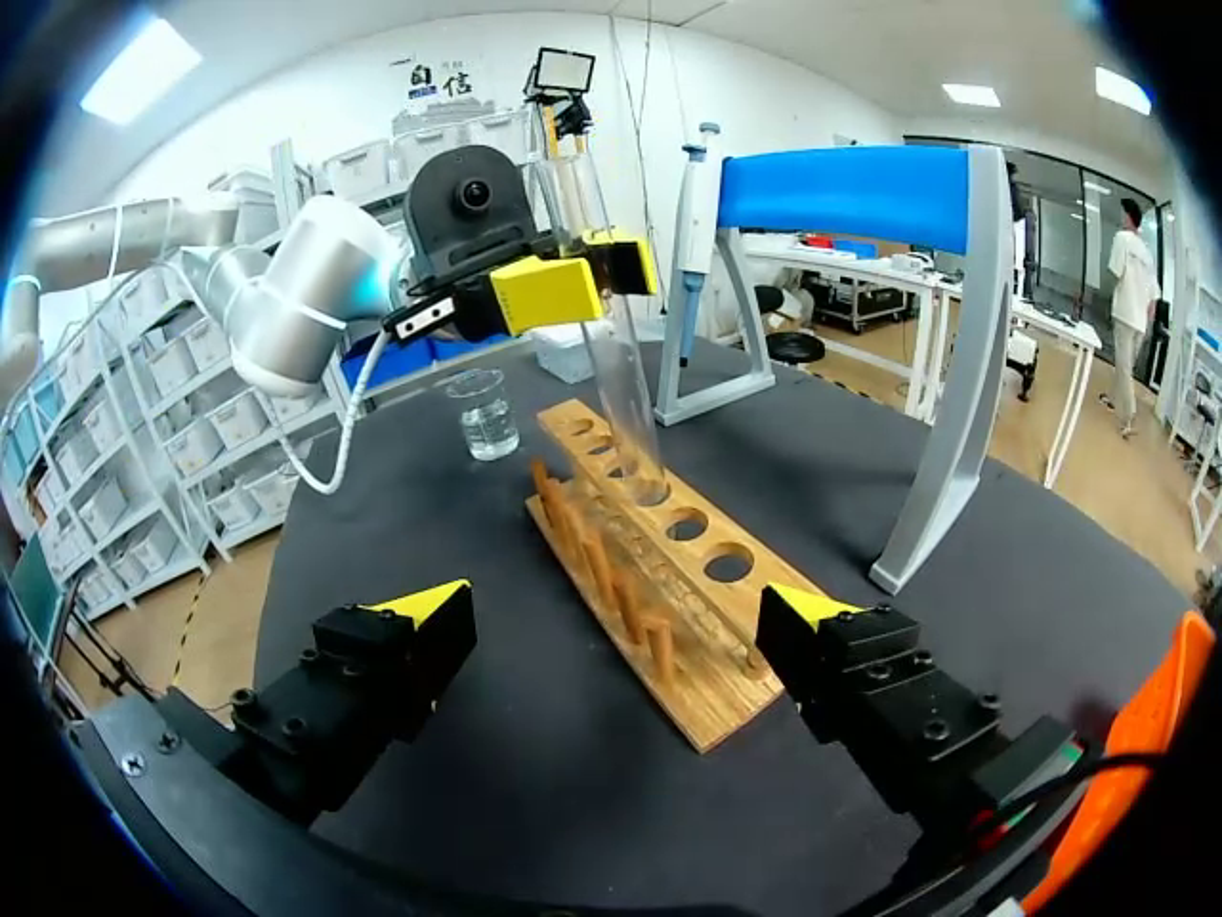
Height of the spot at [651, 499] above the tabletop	9 centimetres
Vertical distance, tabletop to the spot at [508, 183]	25 centimetres
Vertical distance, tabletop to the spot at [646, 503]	9 centimetres
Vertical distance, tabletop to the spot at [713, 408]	0 centimetres
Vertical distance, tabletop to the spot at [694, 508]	9 centimetres
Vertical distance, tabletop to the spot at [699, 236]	19 centimetres
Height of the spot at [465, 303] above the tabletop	19 centimetres
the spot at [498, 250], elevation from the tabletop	21 centimetres
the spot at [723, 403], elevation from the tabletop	0 centimetres
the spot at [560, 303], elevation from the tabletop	19 centimetres
